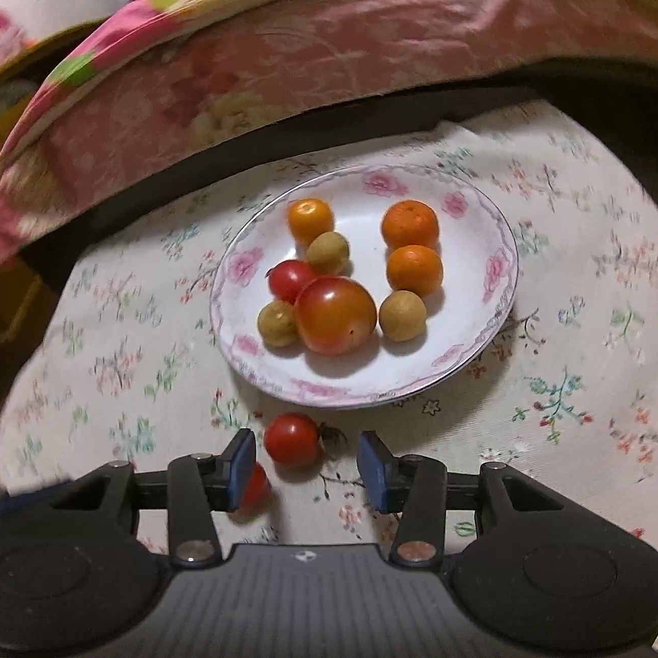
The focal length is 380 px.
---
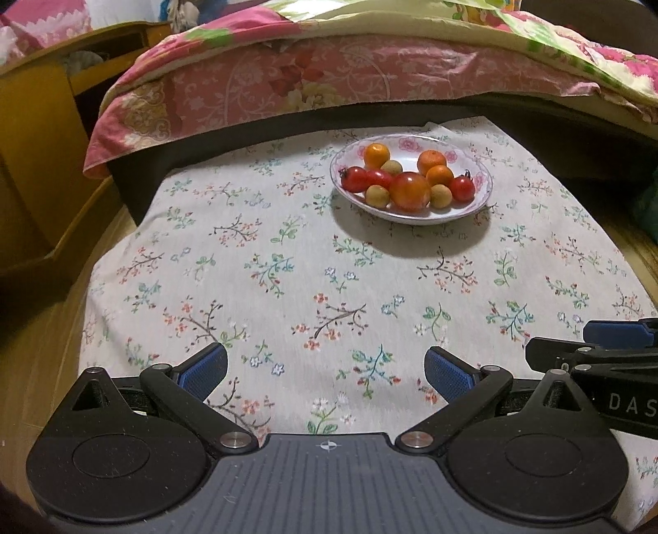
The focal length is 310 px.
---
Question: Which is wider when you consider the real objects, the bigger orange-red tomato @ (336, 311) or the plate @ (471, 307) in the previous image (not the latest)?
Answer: The plate.

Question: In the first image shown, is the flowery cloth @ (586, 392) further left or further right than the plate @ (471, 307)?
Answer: Right.

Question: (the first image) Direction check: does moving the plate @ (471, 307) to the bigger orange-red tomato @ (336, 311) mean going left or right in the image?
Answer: Left.

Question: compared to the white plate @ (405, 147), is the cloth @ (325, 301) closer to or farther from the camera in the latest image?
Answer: Closer.

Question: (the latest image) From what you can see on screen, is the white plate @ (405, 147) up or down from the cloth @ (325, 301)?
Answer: Up.

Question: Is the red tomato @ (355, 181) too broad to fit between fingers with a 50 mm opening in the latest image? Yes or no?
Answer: No.

